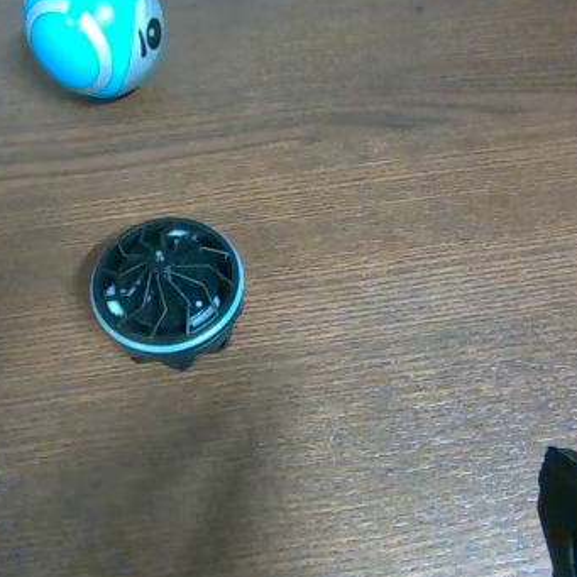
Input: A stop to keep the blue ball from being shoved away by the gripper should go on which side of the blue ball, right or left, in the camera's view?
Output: Left.
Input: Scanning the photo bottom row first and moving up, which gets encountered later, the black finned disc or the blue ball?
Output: The blue ball.
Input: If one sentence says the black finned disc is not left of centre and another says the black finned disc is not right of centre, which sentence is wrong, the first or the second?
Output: The first.
